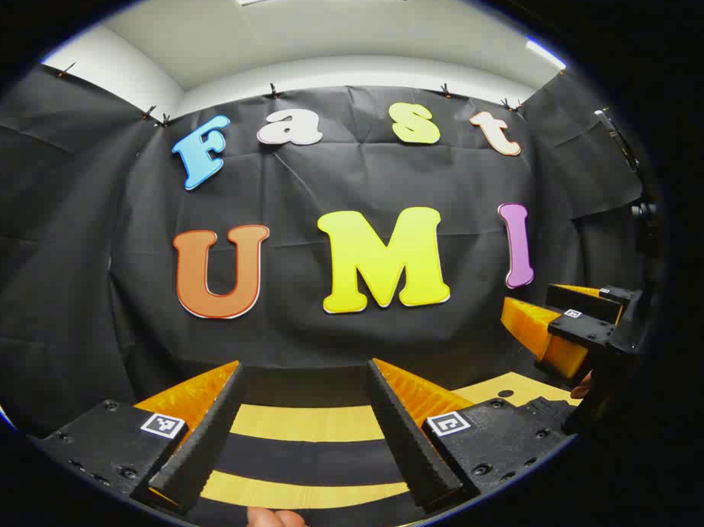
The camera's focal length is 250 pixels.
the striped table at pixel (304, 422) / the spot at (423, 370) distance - 13.9 inches.
distance from camera to the striped table at pixel (304, 422) - 19.6 inches.
depth of the spot at (222, 258) - 22.0 inches.
the spot at (146, 390) to the spot at (500, 344) straight line - 44.3 inches.
less depth (the spot at (181, 358) vs the spot at (500, 344)) - The spot at (181, 358).
the spot at (423, 370) camera distance - 23.0 inches.
